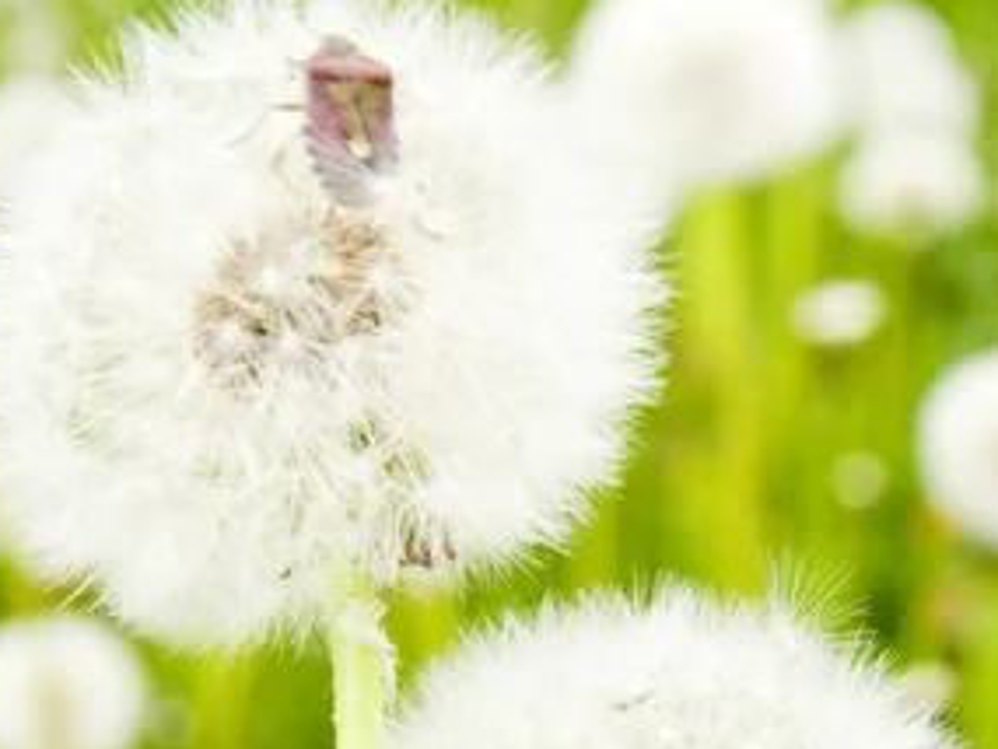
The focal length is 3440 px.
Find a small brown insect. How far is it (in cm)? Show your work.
Location: (348, 120)
Endpoints: (341, 36), (358, 208)
Span in the image = √((358 − 341)² + (208 − 36)²) = 173 px
Physical span ≈ 1.1 cm
Distance = focal length × physical span ÷ span in the image = 3440 × 1.1 ÷ 173 = 21.9 cm
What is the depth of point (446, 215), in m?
0.238
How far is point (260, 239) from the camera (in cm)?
23.5
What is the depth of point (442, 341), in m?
0.234
